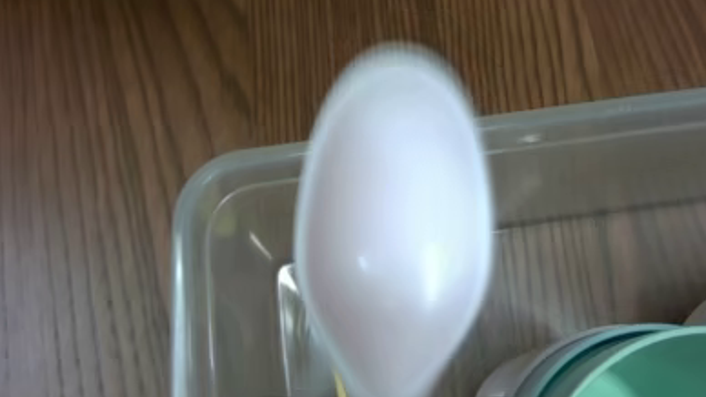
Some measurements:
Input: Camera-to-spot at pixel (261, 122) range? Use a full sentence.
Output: As far as I can tell, the spot at pixel (261, 122) is 27 centimeters from the camera.
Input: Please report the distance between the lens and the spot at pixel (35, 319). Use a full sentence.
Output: The picture puts the spot at pixel (35, 319) at a depth of 25 centimeters.
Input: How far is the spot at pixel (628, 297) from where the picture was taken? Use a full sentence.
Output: The estimated depth of the spot at pixel (628, 297) from the camera is 25 centimeters.
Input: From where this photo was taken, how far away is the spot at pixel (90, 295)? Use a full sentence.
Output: The estimated depth of the spot at pixel (90, 295) from the camera is 25 centimeters.
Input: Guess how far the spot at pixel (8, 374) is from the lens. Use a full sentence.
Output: The picture puts the spot at pixel (8, 374) at a depth of 24 centimeters.
